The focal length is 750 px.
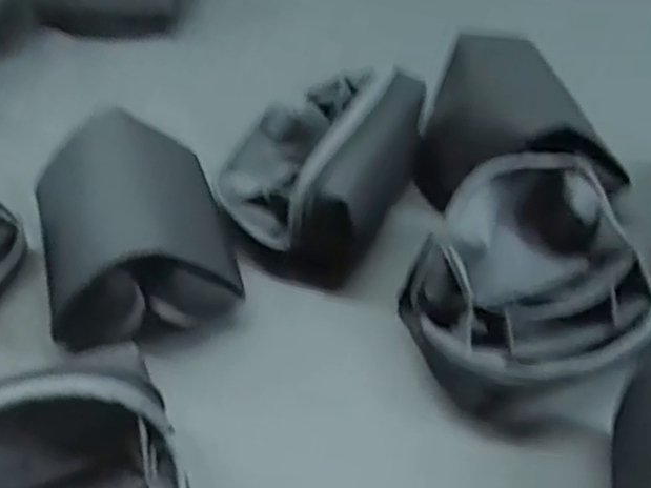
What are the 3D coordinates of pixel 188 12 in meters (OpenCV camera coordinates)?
(-0.161, -0.274, 0.882)

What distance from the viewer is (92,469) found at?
0.450m

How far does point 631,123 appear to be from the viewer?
1115mm

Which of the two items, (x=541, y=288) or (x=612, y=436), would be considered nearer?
(x=612, y=436)

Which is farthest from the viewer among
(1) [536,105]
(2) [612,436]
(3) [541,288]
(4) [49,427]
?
(1) [536,105]

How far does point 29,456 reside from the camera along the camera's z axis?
0.455 m

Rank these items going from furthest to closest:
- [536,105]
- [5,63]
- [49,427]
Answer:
[5,63]
[536,105]
[49,427]

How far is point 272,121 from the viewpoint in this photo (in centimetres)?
69.4

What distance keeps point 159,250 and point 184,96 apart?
1.110 feet

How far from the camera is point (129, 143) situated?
55.4cm

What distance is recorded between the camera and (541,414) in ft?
1.789

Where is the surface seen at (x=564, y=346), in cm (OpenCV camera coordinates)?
(16.8, 7.2, 54.4)

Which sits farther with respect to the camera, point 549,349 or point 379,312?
point 379,312

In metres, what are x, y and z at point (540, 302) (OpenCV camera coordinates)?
(0.158, 0.043, 0.568)

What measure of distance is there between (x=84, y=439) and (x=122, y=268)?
0.119m

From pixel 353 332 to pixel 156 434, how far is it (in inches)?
7.64

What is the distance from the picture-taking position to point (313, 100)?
0.681 m

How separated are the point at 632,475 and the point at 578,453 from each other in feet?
0.223

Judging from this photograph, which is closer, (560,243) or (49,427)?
(49,427)

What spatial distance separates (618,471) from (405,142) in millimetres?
306

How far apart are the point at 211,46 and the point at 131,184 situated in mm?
372

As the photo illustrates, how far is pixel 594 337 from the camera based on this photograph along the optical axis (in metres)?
0.543

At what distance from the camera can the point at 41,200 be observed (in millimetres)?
614
